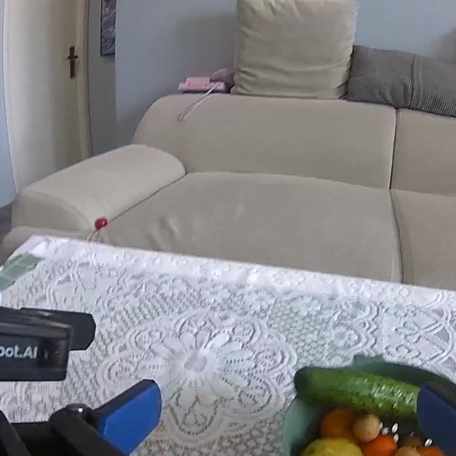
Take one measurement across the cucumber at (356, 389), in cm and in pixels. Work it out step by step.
Physical span ≈ 3.5 cm
Endpoints: (352, 409), (361, 372)
Span in pixels = √((361 - 352)² + (409 - 372)²) = 38 px
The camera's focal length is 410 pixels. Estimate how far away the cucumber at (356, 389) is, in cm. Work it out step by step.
Depth = focal length × physical span / span in pixels = 410 × 3.5 / 38 = 37.8 cm
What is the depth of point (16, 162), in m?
2.10
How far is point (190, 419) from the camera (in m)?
0.42
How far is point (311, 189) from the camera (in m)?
1.17
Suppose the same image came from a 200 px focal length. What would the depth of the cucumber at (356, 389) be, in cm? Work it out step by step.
Depth = focal length × physical span / span in pixels = 200 × 3.5 / 38 = 18.4 cm
